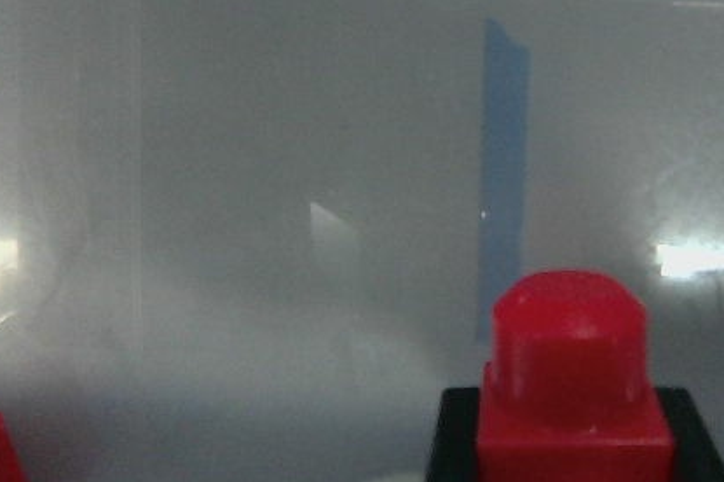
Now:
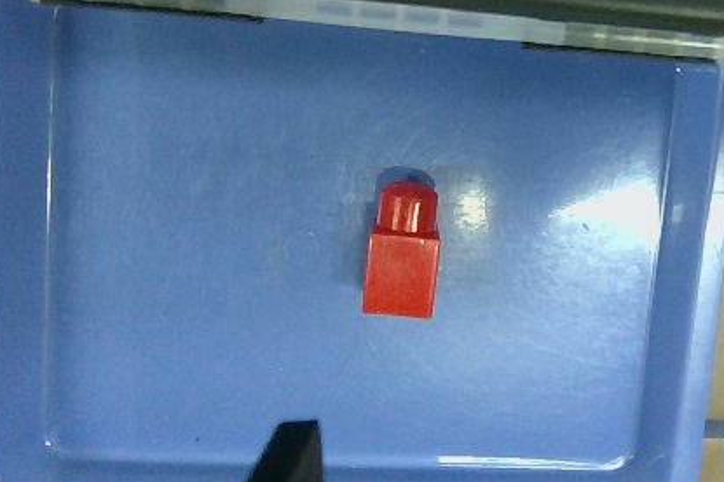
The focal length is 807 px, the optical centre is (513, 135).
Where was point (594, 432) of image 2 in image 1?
out of view
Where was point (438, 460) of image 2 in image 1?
out of view
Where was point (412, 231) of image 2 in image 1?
out of view
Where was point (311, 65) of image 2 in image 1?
out of view
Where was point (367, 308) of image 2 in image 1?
out of view
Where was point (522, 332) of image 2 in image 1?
out of view
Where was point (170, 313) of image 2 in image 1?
out of view
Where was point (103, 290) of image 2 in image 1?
out of view
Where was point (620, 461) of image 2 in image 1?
out of view
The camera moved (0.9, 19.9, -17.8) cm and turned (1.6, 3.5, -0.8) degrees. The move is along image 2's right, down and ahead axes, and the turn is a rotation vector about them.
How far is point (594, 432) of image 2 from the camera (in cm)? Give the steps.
Same point in image 1: out of view, so can't triangulate
Estimated depth ≈ 40.6 cm
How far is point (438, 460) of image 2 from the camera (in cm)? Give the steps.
Same point in image 1: out of view, so can't triangulate
Estimated depth ≈ 39.7 cm
